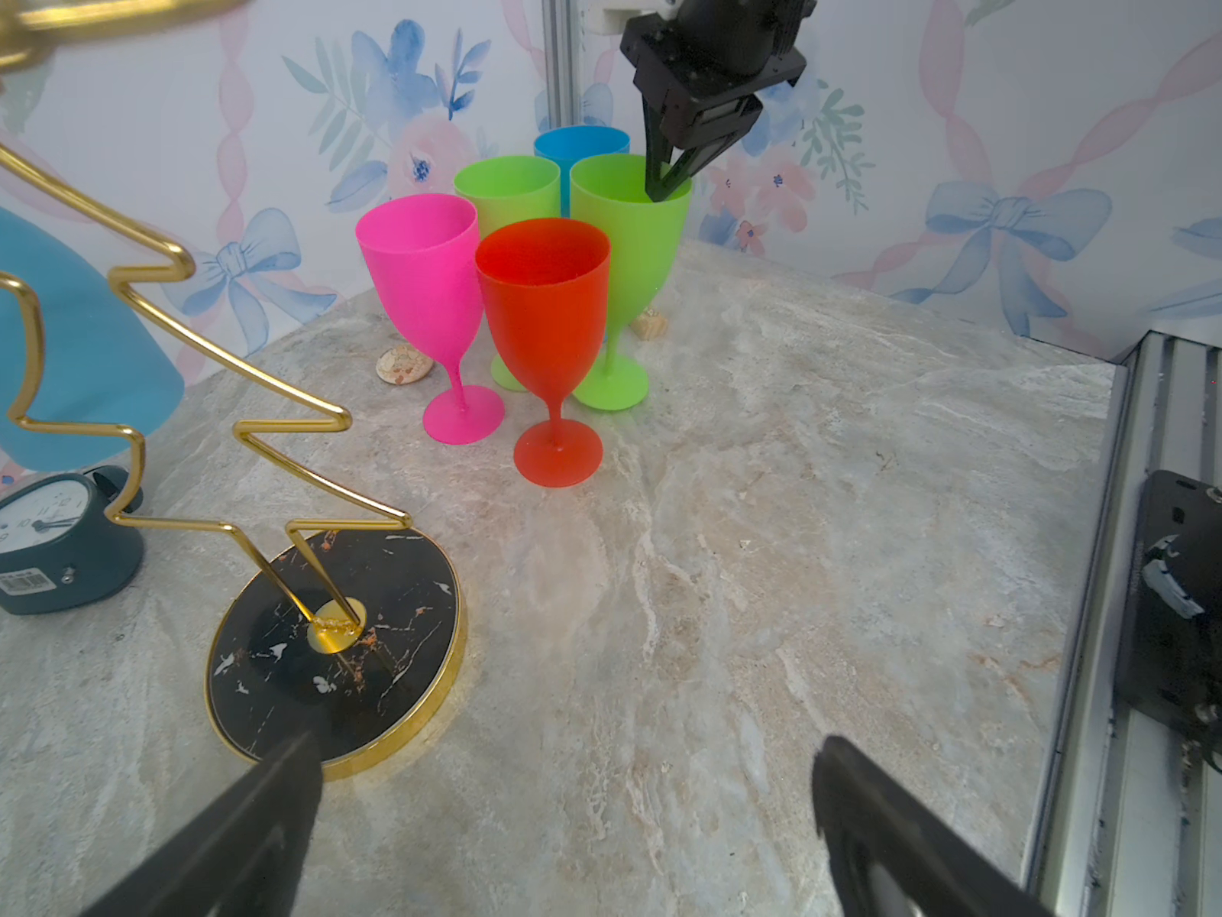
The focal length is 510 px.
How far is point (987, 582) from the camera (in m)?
0.339
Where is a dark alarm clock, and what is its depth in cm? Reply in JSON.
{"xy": [43, 552], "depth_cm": 32.6}
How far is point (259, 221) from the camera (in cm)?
54.0
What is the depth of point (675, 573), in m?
0.356
